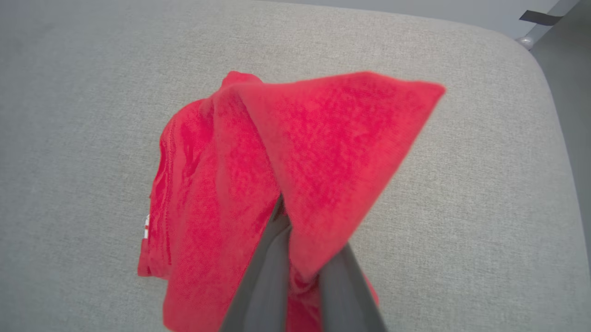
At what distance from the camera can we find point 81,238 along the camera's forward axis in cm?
20.8

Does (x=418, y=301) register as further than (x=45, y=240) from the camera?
No

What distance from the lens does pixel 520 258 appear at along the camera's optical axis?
19.3 centimetres

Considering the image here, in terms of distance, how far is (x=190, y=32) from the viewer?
29.2 cm

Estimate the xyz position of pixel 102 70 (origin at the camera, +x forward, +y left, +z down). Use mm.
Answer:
(269, 235, -117)

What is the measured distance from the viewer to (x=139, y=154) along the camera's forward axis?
8.99 inches

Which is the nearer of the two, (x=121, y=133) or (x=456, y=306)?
(x=456, y=306)

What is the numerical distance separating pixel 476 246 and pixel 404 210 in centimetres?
7.0

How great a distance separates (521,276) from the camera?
7.42 inches

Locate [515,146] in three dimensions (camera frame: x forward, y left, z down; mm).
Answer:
(230, -232, -20)

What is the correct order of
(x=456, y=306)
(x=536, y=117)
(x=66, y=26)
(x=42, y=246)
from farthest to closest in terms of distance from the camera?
(x=66, y=26), (x=536, y=117), (x=42, y=246), (x=456, y=306)

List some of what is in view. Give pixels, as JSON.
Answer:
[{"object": "red fabric", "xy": [295, 175]}]

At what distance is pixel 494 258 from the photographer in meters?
0.193

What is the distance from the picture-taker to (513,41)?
0.993 feet

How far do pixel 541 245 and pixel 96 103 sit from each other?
48.1cm

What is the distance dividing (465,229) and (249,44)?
307mm

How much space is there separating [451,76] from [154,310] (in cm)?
38.7

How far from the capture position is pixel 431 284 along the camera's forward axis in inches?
7.38
